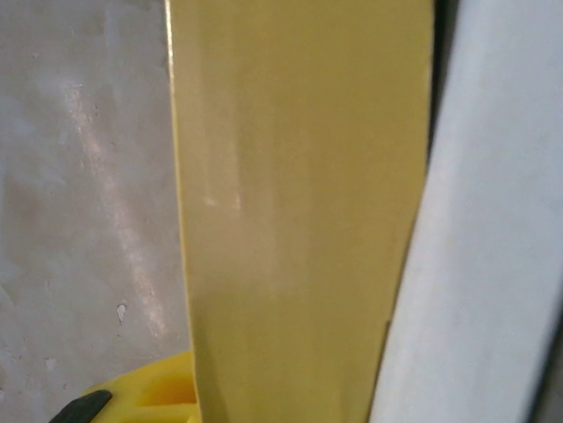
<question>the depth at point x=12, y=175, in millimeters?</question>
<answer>Looks like 193 millimeters.</answer>
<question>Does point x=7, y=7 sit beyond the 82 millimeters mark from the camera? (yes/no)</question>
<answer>Yes.</answer>
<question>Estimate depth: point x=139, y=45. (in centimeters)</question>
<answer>Approximately 18.0 centimeters.</answer>
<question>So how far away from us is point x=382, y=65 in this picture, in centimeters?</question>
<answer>Somewhere near 4.3 centimeters.</answer>
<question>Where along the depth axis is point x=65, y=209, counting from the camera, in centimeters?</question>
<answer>Approximately 19.4 centimeters.</answer>
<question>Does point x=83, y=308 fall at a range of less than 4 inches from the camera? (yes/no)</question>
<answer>No.</answer>
